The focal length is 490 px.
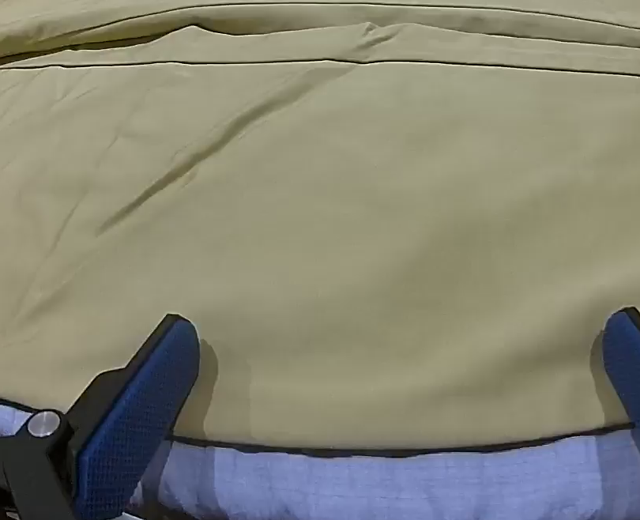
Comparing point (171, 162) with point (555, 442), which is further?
point (171, 162)

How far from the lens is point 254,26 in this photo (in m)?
0.219

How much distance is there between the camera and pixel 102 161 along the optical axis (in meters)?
0.164

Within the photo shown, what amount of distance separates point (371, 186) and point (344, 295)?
3.7cm

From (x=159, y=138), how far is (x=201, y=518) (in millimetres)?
126

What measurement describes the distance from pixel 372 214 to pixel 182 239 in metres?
0.055

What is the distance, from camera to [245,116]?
167 millimetres

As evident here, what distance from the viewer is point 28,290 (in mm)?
135

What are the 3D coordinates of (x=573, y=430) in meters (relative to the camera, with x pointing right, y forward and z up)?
(0.054, 0.094, -0.041)

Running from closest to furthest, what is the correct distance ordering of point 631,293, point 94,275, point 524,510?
1. point 524,510
2. point 631,293
3. point 94,275

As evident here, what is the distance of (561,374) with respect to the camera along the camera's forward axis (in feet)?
0.335

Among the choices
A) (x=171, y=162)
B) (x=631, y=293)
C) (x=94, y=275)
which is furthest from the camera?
(x=171, y=162)

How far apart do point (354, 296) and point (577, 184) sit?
7.5 centimetres

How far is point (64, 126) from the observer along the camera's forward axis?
0.183 m

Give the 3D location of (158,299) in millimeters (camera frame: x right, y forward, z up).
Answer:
(-44, 127, -12)

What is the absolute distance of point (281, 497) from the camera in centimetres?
9.6

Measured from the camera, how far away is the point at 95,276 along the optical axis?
135mm

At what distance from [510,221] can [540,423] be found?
0.057 meters

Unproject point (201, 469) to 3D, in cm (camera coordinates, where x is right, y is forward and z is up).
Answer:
(-2.8, 10.1, -4.7)

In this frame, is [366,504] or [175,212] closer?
[366,504]

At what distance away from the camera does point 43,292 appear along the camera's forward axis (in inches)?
5.26

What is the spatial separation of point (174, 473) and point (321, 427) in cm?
3.6

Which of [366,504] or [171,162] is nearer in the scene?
[366,504]
